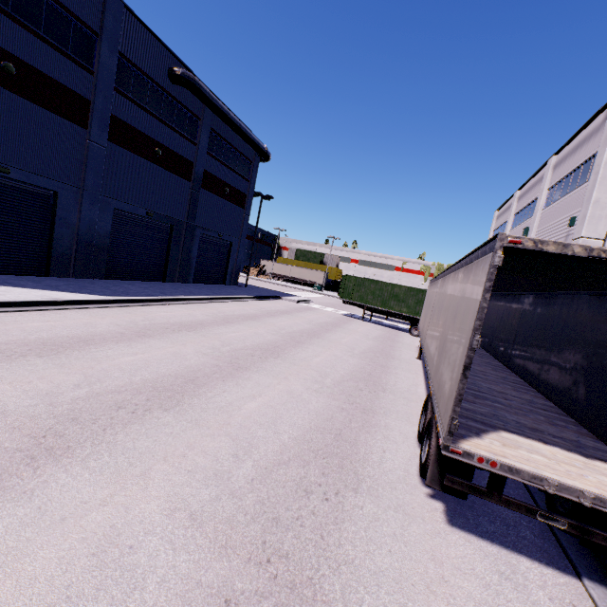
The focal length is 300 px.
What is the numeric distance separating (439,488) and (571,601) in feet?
5.46

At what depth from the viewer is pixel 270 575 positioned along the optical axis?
3.15m

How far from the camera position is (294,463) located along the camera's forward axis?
16.6ft

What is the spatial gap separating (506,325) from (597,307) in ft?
17.6

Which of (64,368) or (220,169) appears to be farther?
(220,169)

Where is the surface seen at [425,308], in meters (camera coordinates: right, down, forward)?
(6.15, 0.26, 15.31)

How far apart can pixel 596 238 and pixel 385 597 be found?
19826 millimetres

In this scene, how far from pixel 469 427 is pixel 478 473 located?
6.80ft

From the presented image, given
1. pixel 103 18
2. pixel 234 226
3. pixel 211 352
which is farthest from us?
pixel 234 226

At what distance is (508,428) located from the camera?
4871mm

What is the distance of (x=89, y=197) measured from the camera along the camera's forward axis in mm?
16703

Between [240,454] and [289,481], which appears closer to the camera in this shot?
[289,481]

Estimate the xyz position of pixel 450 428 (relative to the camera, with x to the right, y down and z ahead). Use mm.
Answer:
(1885, 1594, 3879)

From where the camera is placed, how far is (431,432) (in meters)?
5.09

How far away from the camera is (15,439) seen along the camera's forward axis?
432cm

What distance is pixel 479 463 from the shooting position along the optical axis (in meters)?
3.83

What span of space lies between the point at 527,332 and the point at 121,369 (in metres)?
11.3

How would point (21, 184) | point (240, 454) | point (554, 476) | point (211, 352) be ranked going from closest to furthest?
point (554, 476)
point (240, 454)
point (211, 352)
point (21, 184)

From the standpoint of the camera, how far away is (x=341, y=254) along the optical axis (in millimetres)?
77625

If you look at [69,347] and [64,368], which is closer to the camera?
[64,368]

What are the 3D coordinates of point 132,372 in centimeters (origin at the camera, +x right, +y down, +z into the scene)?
(-408, 164, 723)

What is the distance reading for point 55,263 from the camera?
16.0 meters

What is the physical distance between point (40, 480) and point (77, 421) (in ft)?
4.50
